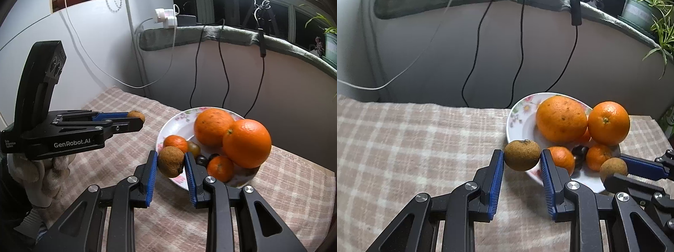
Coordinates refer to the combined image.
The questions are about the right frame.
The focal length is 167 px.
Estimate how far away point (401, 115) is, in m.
0.21
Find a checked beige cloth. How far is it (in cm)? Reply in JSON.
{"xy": [403, 148], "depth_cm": 17.5}
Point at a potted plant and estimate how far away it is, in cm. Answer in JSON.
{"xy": [644, 5], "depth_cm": 31.8}
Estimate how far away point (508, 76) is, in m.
0.39
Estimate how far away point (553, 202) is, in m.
0.07
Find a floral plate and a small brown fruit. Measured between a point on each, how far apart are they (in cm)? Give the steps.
Floral plate: pixel (519, 121), depth ≈ 22.7 cm
Small brown fruit: pixel (522, 154), depth ≈ 11.2 cm
Offset across the image ≈ 1.7 cm
Depth offset = 22.7 - 11.2 = 11.5 cm
Distance = √(offset across the image² + depth offset²) = √(1.7² + 11.5²) = 11.6 cm
